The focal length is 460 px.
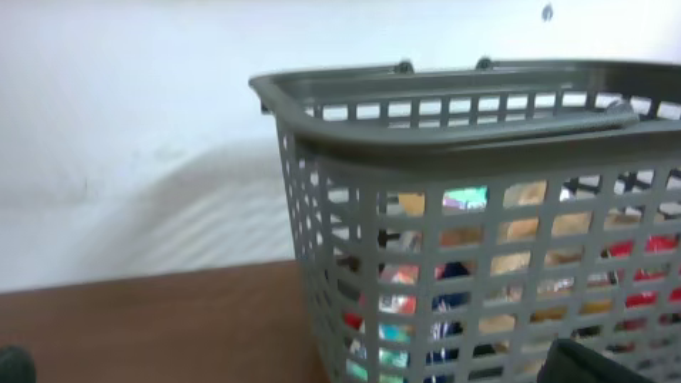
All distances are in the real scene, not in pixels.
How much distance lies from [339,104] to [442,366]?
0.285 meters

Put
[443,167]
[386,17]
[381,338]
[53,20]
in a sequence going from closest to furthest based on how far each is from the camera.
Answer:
[443,167]
[381,338]
[53,20]
[386,17]

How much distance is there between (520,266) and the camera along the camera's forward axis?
0.292 metres

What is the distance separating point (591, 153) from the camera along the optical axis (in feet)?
0.825

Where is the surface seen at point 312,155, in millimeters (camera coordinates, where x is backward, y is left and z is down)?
(-257, 16, -20)

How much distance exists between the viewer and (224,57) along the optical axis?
0.569 metres

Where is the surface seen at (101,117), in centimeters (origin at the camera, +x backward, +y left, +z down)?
(-55.1, 29.3, -9.1)

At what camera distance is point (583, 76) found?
0.558 m

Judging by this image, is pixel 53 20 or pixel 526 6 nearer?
pixel 53 20

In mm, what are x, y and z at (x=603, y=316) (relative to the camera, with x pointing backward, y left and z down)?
(-322, -178, 85)

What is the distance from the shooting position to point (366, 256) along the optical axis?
0.271 metres

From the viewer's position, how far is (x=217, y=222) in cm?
63.5

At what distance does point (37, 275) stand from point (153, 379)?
0.279m

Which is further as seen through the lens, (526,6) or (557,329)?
(526,6)

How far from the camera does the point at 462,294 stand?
0.294m

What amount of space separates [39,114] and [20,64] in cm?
5.8

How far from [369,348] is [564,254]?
0.455 ft

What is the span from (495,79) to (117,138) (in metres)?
0.457

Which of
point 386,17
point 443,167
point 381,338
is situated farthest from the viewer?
point 386,17

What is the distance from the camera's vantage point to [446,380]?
0.326 m

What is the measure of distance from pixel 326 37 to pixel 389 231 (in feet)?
1.272

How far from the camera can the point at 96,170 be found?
569 mm

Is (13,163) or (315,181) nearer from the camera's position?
(315,181)
